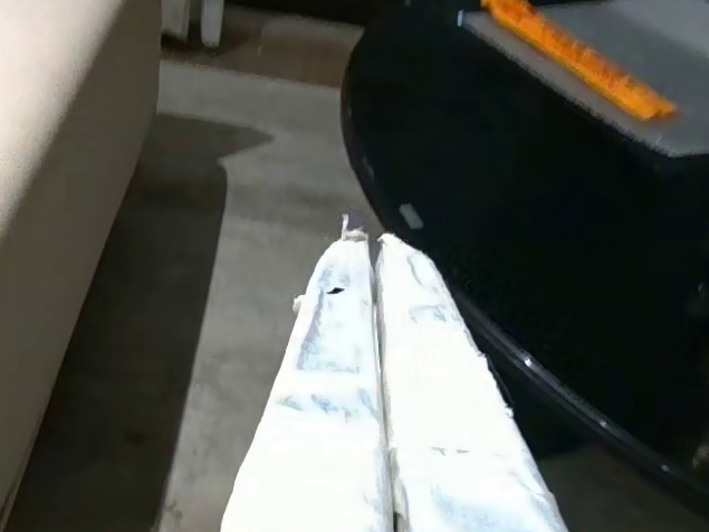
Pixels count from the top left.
The picture puts pixel (x=137, y=316) at a depth of 98.8 cm.
Depth comparison of pixel (x=155, y=35) and pixel (x=535, y=347): the farther is pixel (x=155, y=35).
The segment joining pixel (x=535, y=347) and pixel (x=155, y=35) has a length of 74.6 cm.
